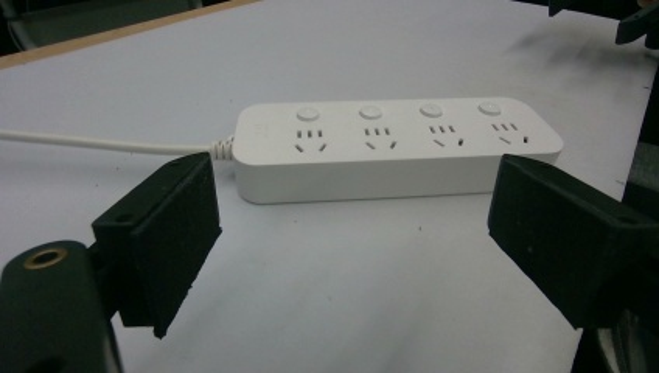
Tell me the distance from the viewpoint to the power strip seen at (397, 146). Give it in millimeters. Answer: 201 mm
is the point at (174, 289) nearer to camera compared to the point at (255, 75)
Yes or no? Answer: Yes
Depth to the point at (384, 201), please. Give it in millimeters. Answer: 211 mm
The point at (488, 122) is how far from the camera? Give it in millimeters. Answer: 223 mm
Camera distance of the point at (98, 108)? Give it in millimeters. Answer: 293 mm
